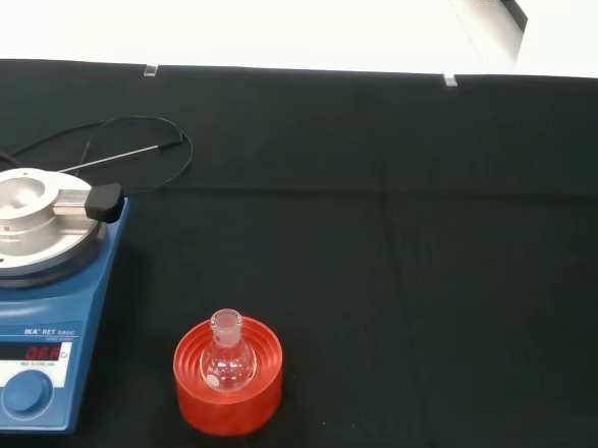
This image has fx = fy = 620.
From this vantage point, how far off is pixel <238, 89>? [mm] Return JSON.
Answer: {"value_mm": 993}
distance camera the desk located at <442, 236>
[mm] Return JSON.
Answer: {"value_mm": 750}
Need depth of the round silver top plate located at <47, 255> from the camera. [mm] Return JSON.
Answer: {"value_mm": 570}
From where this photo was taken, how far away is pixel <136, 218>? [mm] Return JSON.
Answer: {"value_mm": 745}
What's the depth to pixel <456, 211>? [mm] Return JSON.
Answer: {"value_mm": 789}
